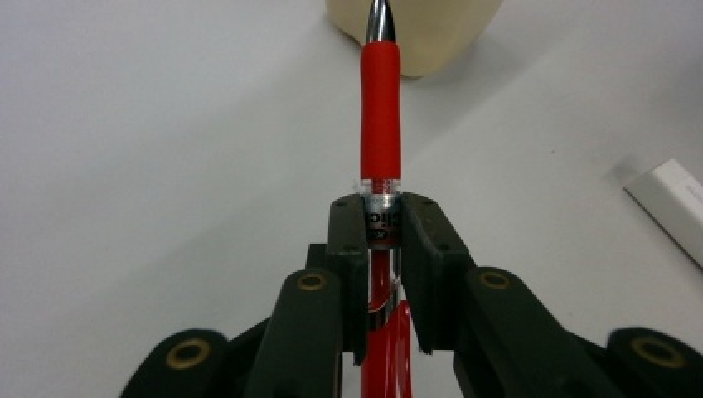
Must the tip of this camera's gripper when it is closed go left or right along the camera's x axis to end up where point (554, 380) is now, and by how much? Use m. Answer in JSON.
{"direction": "right", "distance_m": 0.017}

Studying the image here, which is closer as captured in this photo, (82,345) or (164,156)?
(82,345)

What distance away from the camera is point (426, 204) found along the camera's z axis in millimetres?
88

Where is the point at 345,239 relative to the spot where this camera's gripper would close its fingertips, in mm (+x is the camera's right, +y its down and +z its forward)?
(-11, 1, -40)

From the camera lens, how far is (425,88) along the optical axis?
21.2 cm

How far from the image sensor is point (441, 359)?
153 mm

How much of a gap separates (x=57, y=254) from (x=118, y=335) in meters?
0.045

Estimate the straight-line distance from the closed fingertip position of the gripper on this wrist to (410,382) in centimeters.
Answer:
4.5

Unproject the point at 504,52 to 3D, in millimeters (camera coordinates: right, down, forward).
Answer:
(100, -96, 233)

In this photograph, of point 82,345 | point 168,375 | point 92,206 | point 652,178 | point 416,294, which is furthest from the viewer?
point 652,178

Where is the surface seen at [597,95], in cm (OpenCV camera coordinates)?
(15.8, -6.7, 22.9)

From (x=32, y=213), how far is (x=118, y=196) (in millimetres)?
34

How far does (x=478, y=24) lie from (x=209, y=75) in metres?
0.154

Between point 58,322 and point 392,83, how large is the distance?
15.4 cm

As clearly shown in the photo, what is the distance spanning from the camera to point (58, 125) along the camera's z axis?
0.172 meters

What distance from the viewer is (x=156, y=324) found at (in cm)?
14.4

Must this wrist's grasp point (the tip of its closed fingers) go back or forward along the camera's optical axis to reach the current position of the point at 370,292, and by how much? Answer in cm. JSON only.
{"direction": "back", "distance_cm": 2.3}

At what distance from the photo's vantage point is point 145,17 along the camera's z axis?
8.11 inches

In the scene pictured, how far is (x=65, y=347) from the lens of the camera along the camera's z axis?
136mm

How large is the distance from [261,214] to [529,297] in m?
0.129

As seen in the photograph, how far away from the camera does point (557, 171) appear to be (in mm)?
201

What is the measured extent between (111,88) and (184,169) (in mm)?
63

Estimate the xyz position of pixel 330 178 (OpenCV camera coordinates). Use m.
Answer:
(-0.010, -0.011, 0.180)

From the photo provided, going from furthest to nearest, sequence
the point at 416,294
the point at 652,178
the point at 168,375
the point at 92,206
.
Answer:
the point at 652,178, the point at 92,206, the point at 416,294, the point at 168,375

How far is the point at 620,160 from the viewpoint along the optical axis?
210mm

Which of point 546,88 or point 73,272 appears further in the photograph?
point 546,88
